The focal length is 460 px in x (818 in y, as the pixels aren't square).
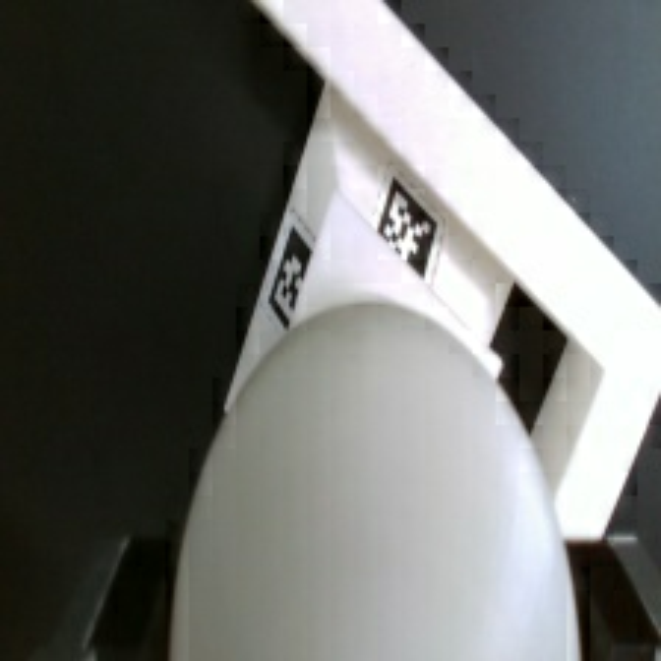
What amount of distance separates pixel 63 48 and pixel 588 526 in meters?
0.23

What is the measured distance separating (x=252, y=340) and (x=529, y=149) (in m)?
0.12

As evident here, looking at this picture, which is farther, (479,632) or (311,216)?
(311,216)

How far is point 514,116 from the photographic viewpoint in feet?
0.62

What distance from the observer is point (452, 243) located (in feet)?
0.61

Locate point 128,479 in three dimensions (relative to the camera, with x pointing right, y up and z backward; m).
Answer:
(-0.093, -0.039, -0.211)

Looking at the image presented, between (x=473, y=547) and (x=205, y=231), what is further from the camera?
(x=205, y=231)

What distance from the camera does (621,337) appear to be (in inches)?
6.54

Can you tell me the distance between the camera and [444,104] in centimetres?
16.0

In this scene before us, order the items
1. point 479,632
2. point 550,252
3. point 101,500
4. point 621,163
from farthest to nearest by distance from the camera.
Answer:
point 101,500, point 621,163, point 550,252, point 479,632

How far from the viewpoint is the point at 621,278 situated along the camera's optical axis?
16.4cm

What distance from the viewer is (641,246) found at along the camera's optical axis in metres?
0.19

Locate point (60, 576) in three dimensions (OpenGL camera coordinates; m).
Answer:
(-0.128, -0.066, -0.217)

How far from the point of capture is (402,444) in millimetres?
67

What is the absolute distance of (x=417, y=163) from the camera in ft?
0.53

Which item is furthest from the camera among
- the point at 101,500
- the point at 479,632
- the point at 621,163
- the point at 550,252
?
the point at 101,500

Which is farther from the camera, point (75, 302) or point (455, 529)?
point (75, 302)

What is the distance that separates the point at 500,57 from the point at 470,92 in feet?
0.04

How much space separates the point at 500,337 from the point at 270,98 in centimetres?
11.1

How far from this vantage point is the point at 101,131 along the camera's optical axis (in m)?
0.20

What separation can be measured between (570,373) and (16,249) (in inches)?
9.20

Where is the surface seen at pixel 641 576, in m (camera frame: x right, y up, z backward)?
(0.050, -0.023, -0.076)

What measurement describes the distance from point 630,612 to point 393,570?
0.131ft
